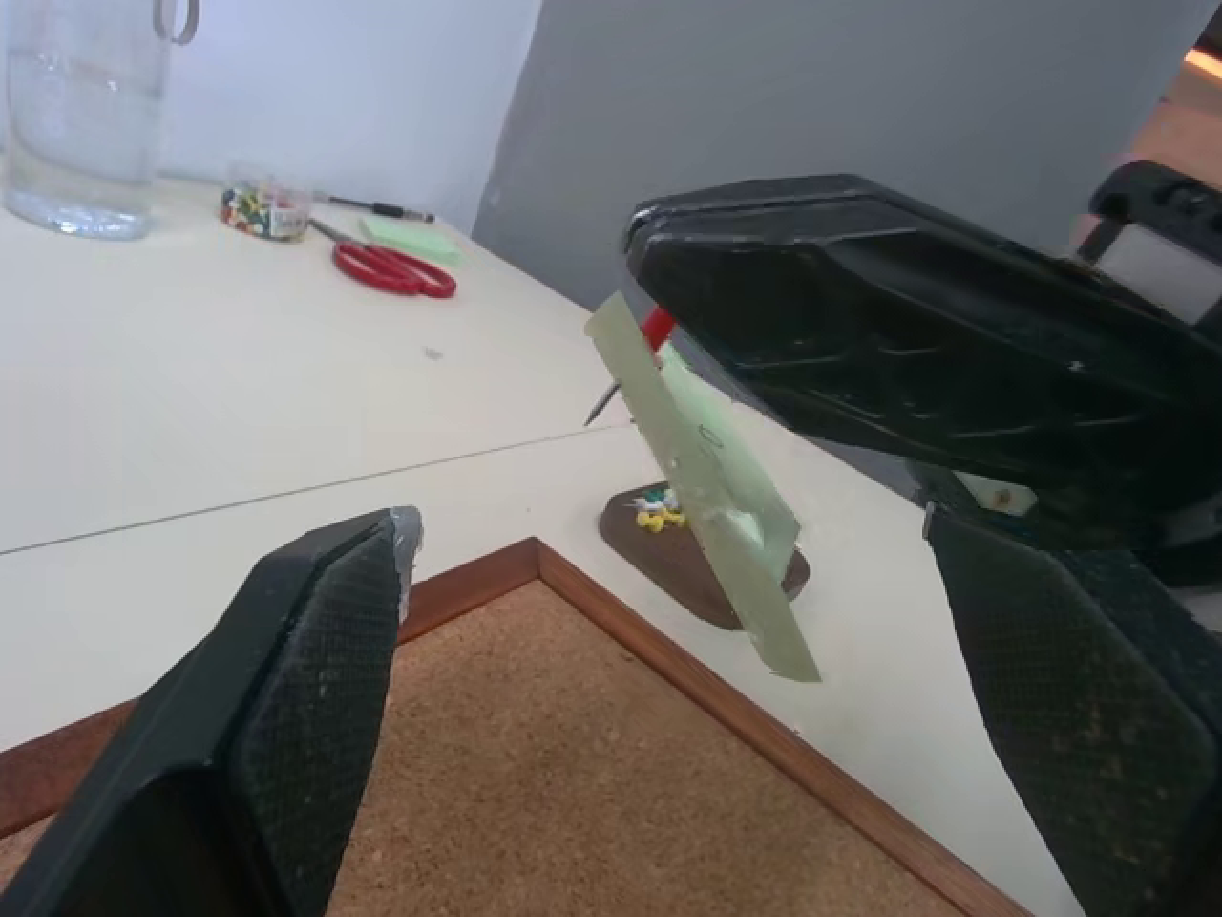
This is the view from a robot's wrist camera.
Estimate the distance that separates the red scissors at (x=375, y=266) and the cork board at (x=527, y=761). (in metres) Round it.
About 0.47 meters, straight-line.

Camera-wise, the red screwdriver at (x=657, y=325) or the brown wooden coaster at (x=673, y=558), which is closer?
It looks like the red screwdriver is nearer.

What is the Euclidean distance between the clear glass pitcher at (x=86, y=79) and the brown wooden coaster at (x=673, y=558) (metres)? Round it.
Looks like 0.42 meters.

